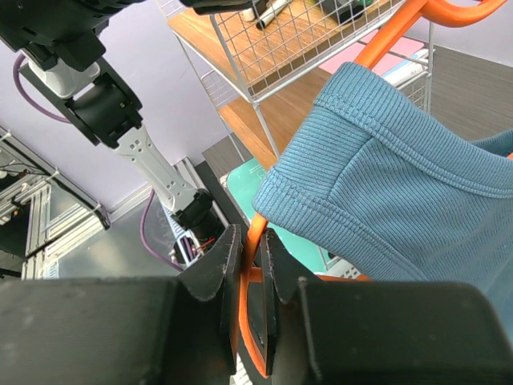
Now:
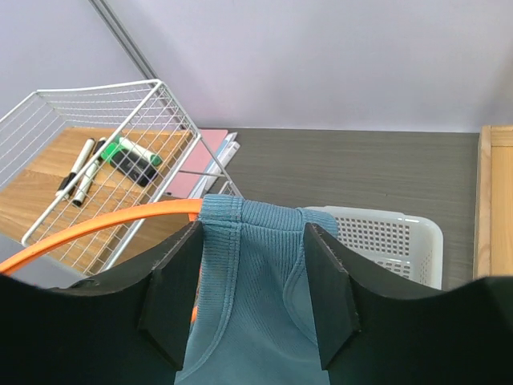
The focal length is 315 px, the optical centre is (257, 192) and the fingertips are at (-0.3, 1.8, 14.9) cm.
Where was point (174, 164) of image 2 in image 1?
[386, 11]
